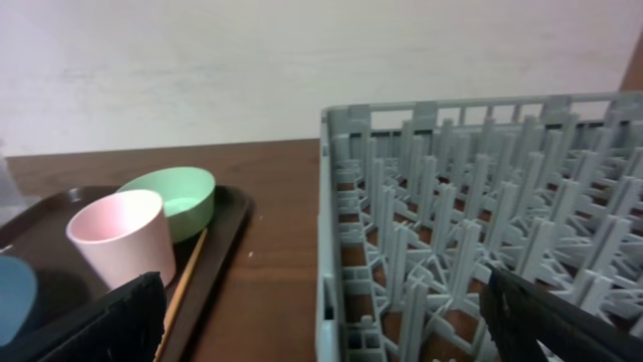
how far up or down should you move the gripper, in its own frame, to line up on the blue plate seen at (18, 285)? down 13.6 centimetres
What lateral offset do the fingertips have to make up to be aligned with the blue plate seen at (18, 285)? left 27.1 centimetres
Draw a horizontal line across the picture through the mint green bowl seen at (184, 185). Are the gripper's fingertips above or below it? below
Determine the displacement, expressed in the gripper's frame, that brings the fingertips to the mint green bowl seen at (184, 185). left 18.2 centimetres / down 11.6 centimetres / forward 31.9 centimetres
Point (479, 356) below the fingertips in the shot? yep
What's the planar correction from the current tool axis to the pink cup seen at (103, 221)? left 20.0 centimetres / down 8.9 centimetres
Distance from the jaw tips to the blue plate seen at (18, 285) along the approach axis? 15.1 centimetres
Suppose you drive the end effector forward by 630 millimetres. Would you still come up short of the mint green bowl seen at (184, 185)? nope
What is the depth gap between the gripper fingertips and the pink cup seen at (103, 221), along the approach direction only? 18.4 centimetres
